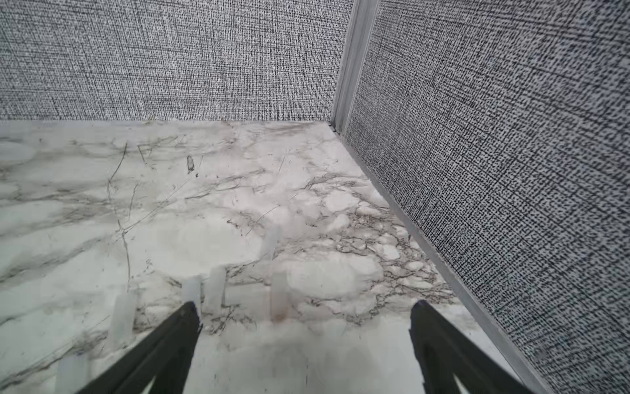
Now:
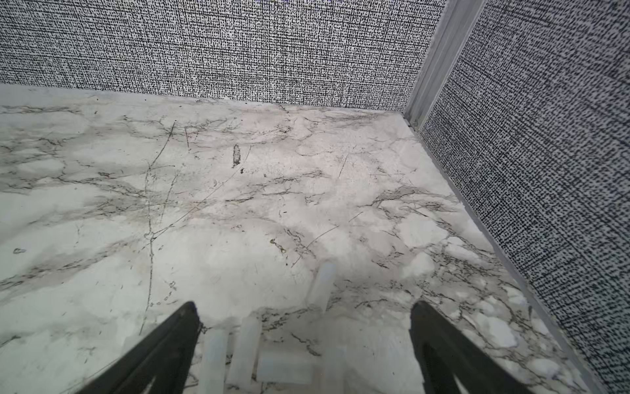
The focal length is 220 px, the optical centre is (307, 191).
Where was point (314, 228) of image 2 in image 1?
[261, 208]
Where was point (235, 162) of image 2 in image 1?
[190, 169]
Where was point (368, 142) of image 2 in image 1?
[301, 145]
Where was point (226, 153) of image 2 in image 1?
[180, 163]
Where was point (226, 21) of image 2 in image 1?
[169, 54]
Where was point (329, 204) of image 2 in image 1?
[272, 191]
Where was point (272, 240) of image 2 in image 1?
[228, 221]
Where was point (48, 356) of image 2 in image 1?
[46, 324]
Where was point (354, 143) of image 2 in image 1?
[289, 146]
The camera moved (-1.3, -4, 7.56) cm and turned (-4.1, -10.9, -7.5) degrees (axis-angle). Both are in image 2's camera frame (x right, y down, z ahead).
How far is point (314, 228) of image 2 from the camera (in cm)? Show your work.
Same point in image 1: (261, 208)
Lens distortion: small
With the camera's turn undone = (261, 208) rotated by (4.1, 10.9, 7.5) degrees = (303, 189)
Disparity in y = 189 - 228 = -39 px
Pixels from centre = 189 - 191 = -2 px
Depth = (focal length × move down - pixels from centre × move ahead) / disparity = (220 × (-4) - (-2) × 7.56) / (-39) = (-880 - (-15.12)) / (-39) = -864.88 / (-39) = 22.2 cm
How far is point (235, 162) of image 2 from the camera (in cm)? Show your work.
Same point in image 1: (190, 169)
Lens distortion: small
With the camera's turn undone = (190, 169) rotated by (4.1, 10.9, 7.5) degrees = (243, 144)
Disparity in y = 144 - 162 = -18 px
Pixels from centre = 144 - 191 = -47 px
Depth = (focal length × move down - pixels from centre × move ahead) / disparity = (220 × (-4) - (-47) × 7.56) / (-18) = (-880 - (-355.32)) / (-18) = -524.68 / (-18) = 29.1 cm
